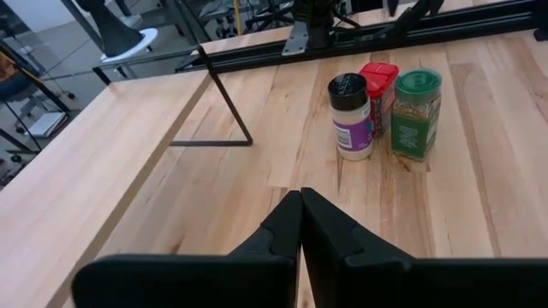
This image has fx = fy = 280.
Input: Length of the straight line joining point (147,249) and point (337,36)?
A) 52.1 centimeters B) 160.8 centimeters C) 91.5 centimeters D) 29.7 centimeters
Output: A)
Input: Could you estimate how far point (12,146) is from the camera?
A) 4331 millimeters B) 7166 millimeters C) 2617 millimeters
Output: C)
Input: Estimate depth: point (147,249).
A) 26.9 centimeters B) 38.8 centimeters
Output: B)
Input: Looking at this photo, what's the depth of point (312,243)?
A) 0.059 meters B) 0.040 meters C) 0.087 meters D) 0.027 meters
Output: C)
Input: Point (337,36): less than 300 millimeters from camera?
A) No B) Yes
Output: A)
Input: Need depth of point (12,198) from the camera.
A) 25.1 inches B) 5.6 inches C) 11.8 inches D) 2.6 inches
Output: C)
